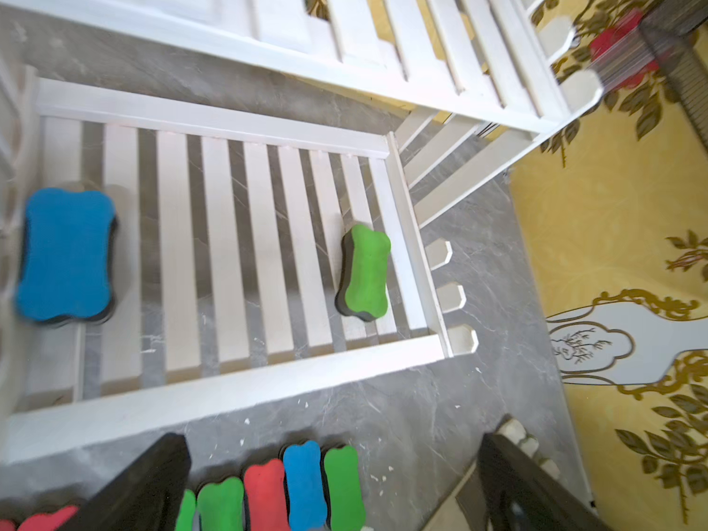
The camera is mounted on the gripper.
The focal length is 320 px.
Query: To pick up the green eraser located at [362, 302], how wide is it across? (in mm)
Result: My estimate is 35 mm.
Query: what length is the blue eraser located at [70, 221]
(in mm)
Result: It comes to about 69 mm.
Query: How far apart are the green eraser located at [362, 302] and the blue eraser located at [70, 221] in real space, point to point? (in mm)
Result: The distance is about 186 mm.
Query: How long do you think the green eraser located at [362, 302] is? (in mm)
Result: Best guess, 69 mm.
